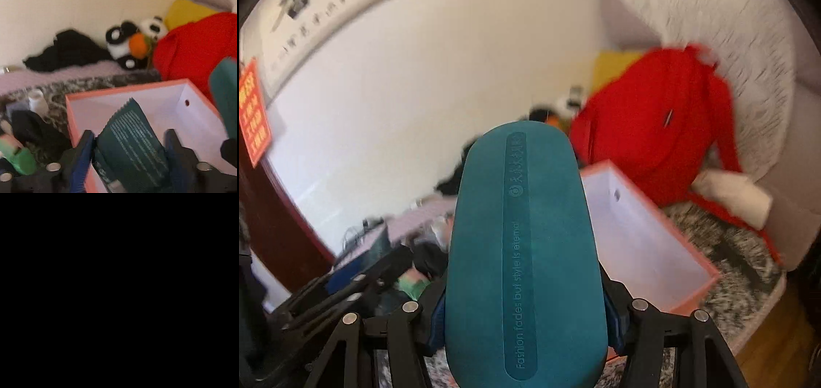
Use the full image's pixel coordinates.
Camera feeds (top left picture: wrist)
What distance separates the dark green foil packet @ (132,153) from the camera?
Answer: 10.0 cm.
Report the point-to-point distance between the open pink box @ (122,90) and the dark green foil packet @ (132,153).
Answer: 25.1 cm.
Which is farther out, the spot at (185,184) or the spot at (90,108)?
Answer: The spot at (90,108).
How far do you reckon the spot at (212,113) is from the spot at (143,190)?
Answer: 34.7 cm.
